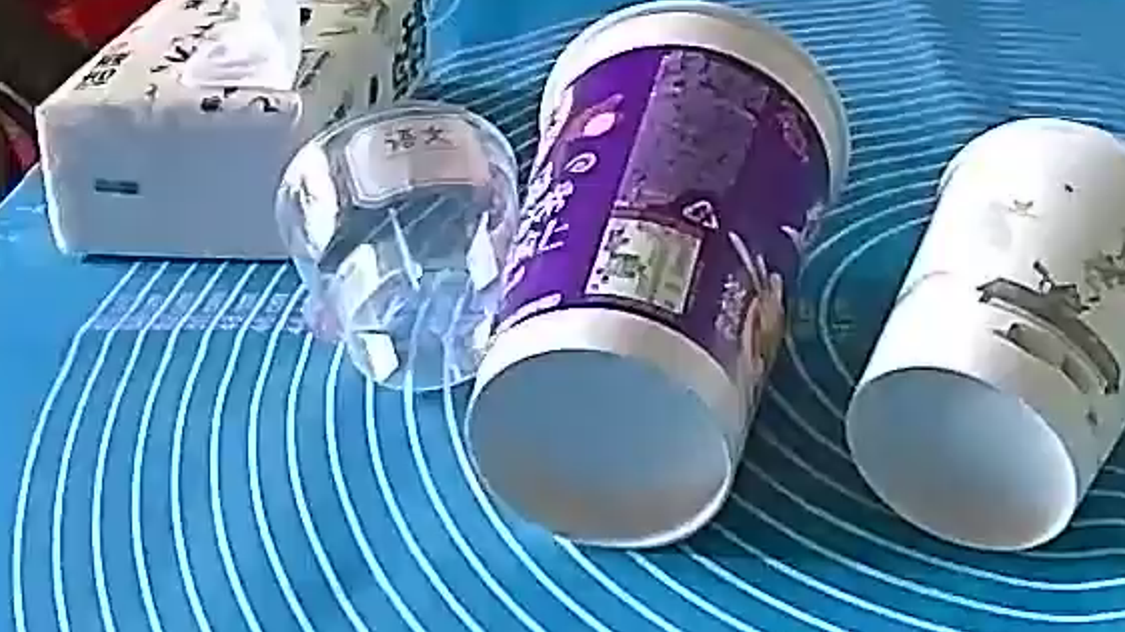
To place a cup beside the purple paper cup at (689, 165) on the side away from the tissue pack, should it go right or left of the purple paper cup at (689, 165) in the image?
right
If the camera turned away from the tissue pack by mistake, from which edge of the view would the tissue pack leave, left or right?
left
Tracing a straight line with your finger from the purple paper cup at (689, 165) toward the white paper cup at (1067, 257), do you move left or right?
right
